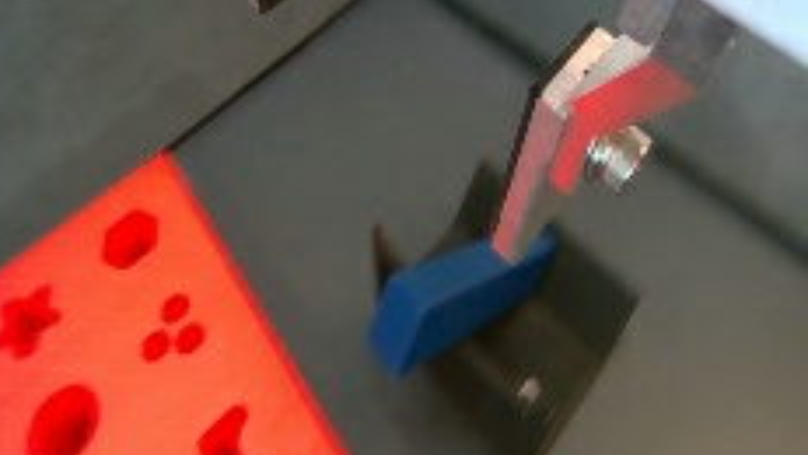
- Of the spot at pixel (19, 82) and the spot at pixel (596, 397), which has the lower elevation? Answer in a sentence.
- The one that's lower is the spot at pixel (596, 397).
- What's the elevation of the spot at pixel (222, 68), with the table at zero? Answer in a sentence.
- The spot at pixel (222, 68) is 2.2 centimeters above the table.
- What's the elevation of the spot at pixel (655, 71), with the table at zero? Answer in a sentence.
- Relative to the table, the height of the spot at pixel (655, 71) is 26.3 centimeters.
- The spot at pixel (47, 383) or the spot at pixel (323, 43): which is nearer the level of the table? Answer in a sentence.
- Of the spot at pixel (47, 383) and the spot at pixel (323, 43), the spot at pixel (323, 43) is lower.
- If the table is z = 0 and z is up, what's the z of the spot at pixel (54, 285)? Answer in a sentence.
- Measured up from the table, the spot at pixel (54, 285) is at 5.0 centimeters.
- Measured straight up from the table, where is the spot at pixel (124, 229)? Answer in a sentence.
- Relative to the table, the height of the spot at pixel (124, 229) is 4.3 centimeters.
